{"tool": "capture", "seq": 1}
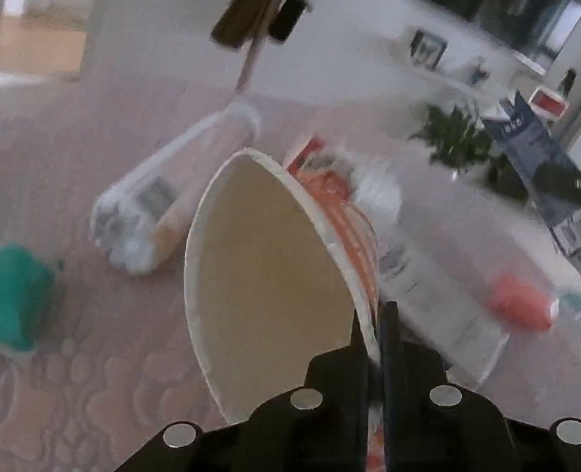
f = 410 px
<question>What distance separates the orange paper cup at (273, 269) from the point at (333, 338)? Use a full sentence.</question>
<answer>The distance from the orange paper cup at (273, 269) to the point at (333, 338) is 0.035 metres.</answer>
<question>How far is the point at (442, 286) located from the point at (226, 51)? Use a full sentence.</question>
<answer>The real-world distance between the point at (442, 286) and the point at (226, 51) is approximately 1.638 metres.</answer>
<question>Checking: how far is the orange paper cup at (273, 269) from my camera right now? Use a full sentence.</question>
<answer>Measured from the camera, the orange paper cup at (273, 269) is 0.159 metres away.</answer>
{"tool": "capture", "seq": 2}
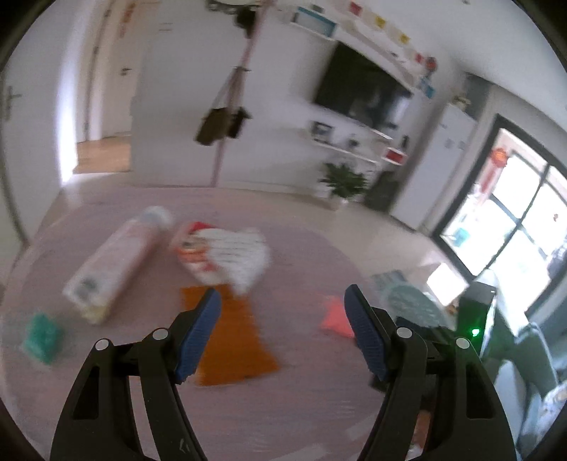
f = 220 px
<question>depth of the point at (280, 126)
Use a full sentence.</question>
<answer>Along the camera's viewing axis, the point at (280, 126) is 1.626 metres out.</answer>
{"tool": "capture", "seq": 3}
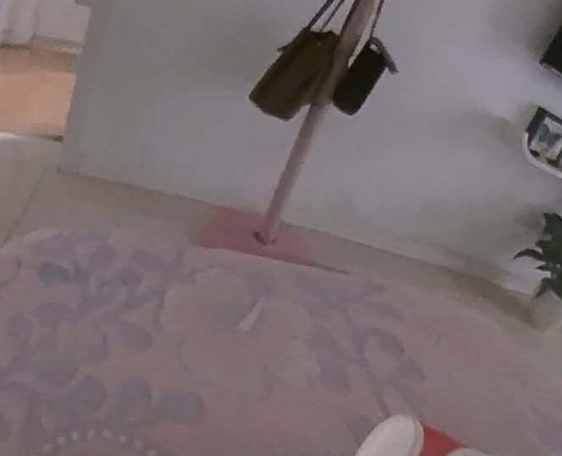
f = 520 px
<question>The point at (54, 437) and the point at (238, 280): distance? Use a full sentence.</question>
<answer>The point at (54, 437) and the point at (238, 280) sit about 0.146 metres from each other.</answer>
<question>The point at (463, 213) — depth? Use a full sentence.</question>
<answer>Along the camera's viewing axis, the point at (463, 213) is 1.879 metres out.</answer>
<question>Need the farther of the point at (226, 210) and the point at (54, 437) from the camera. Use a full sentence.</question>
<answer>Depth comparison of the point at (226, 210) and the point at (54, 437): the farther is the point at (226, 210).</answer>
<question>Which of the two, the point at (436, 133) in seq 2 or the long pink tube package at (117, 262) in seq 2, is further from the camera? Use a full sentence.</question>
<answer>Of the point at (436, 133) in seq 2 and the long pink tube package at (117, 262) in seq 2, the one sitting further away is the point at (436, 133) in seq 2.</answer>
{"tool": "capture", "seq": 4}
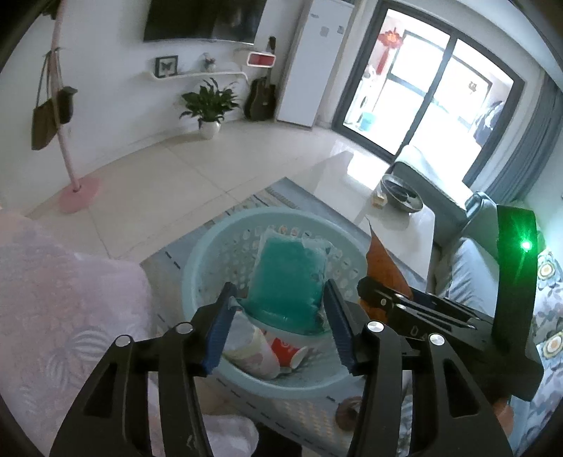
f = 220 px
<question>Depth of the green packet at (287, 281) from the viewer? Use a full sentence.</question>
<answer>The camera depth at the green packet at (287, 281) is 0.107 metres.</answer>
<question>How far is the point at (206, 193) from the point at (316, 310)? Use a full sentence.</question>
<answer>The straight-line distance between the point at (206, 193) and the point at (316, 310) is 1.282 metres.</answer>
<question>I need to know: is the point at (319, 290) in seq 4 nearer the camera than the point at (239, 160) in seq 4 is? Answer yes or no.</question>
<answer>Yes.</answer>
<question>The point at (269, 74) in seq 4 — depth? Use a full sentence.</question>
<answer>Measured from the camera, the point at (269, 74) in seq 4 is 1.905 metres away.</answer>
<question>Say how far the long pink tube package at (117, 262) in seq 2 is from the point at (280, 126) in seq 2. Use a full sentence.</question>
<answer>Measured in 3D, the distance from the long pink tube package at (117, 262) in seq 2 to the point at (280, 126) in seq 2 is 1.715 metres.</answer>
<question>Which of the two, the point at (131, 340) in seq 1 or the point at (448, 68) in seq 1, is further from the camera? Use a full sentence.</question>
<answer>Between the point at (131, 340) in seq 1 and the point at (448, 68) in seq 1, the greater distance from the camera belongs to the point at (448, 68) in seq 1.</answer>
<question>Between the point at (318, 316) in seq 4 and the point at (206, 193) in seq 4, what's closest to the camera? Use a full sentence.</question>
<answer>For the point at (318, 316) in seq 4 versus the point at (206, 193) in seq 4, closer to the camera is the point at (318, 316) in seq 4.</answer>
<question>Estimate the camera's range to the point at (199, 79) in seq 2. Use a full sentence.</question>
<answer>The camera is separated from the point at (199, 79) in seq 2 by 1.145 metres.</answer>
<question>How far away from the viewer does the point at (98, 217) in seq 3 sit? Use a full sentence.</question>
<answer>The point at (98, 217) in seq 3 appears at a camera distance of 1.542 metres.</answer>
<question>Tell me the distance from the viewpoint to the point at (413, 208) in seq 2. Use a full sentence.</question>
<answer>The point at (413, 208) in seq 2 appears at a camera distance of 2.394 metres.</answer>
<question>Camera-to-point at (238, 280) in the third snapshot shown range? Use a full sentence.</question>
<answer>The z-distance from the camera to the point at (238, 280) in the third snapshot shown is 0.306 metres.</answer>
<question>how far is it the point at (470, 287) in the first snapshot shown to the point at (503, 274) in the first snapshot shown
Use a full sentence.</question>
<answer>distance from the point at (470, 287) in the first snapshot shown to the point at (503, 274) in the first snapshot shown is roughly 0.062 metres</answer>
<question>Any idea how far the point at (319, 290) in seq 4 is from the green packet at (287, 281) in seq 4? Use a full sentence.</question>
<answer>The point at (319, 290) in seq 4 and the green packet at (287, 281) in seq 4 sit about 0.018 metres from each other.</answer>
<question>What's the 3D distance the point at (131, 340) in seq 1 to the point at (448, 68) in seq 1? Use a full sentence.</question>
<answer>The 3D distance between the point at (131, 340) in seq 1 and the point at (448, 68) in seq 1 comes to 2.141 metres.</answer>
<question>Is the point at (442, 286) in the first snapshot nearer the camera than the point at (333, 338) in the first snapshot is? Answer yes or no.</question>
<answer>No.</answer>
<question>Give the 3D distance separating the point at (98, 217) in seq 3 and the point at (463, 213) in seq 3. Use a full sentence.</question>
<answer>distance from the point at (98, 217) in seq 3 to the point at (463, 213) in seq 3 is roughly 1.276 metres</answer>
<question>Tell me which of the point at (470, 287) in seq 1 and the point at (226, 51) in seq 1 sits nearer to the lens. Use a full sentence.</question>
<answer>Checking the point at (470, 287) in seq 1 against the point at (226, 51) in seq 1, the one with less depth is the point at (470, 287) in seq 1.</answer>
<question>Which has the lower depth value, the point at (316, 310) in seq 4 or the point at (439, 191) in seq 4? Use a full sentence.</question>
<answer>Of the point at (316, 310) in seq 4 and the point at (439, 191) in seq 4, the one in front from the camera's view is the point at (316, 310) in seq 4.</answer>
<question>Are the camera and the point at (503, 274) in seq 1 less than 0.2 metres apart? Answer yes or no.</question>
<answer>No.</answer>
